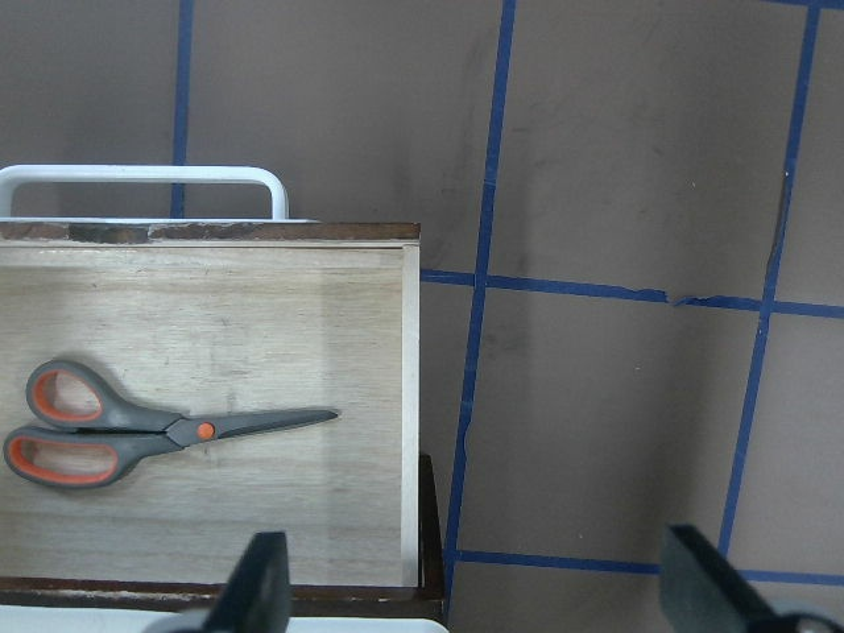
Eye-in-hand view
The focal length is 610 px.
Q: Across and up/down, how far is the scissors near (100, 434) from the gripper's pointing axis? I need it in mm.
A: left: 213, then down: 34
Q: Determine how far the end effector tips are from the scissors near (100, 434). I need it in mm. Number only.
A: 305
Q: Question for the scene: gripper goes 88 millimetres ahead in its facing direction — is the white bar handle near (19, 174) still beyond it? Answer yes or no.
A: Yes.
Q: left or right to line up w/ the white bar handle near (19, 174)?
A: left
